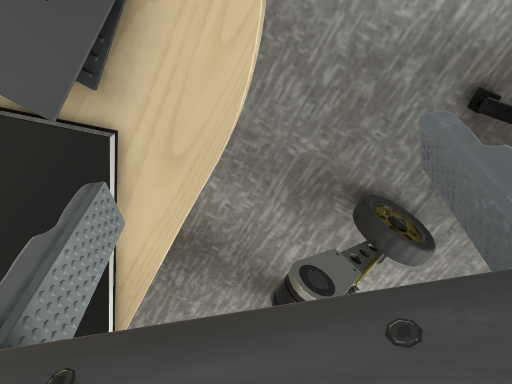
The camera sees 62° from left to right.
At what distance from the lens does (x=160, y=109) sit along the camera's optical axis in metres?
0.28

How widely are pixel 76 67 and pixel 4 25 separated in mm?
43

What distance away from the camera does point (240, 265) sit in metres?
1.27

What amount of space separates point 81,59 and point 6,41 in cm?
4.1

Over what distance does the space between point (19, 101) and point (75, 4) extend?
0.06 m

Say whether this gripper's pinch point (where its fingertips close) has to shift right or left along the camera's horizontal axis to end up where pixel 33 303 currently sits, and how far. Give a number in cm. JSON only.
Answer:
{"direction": "left", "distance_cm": 5.7}

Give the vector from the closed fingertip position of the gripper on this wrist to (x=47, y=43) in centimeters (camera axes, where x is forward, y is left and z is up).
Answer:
(8.3, 11.7, 7.6)

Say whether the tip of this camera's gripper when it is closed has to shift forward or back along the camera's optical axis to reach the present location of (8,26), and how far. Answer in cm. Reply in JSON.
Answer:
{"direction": "forward", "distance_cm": 8.1}

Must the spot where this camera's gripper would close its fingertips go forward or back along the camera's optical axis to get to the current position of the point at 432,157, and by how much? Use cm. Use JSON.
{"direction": "back", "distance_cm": 2.0}

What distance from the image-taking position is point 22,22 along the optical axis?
234mm

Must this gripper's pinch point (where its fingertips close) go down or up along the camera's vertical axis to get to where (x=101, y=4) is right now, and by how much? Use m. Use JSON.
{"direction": "up", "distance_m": 0.098}

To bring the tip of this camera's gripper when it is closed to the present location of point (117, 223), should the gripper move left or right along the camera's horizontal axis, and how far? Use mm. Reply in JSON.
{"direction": "left", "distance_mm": 53}

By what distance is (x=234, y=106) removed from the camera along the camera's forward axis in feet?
0.91

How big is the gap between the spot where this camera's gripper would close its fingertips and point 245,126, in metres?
0.93

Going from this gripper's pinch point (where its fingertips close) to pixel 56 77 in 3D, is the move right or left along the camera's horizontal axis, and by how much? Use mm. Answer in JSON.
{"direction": "left", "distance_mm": 113}

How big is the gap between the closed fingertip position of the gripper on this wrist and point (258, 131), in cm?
93.0

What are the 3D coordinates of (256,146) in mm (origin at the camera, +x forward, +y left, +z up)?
(1090, -1, 117)

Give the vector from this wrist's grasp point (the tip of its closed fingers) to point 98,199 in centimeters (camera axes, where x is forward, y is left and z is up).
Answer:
(-0.5, 5.6, -0.9)

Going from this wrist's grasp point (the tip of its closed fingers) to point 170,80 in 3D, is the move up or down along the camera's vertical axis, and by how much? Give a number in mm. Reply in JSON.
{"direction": "up", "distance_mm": 65}

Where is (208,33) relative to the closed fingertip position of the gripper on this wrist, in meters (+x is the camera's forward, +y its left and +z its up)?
(0.105, 0.030, 0.089)
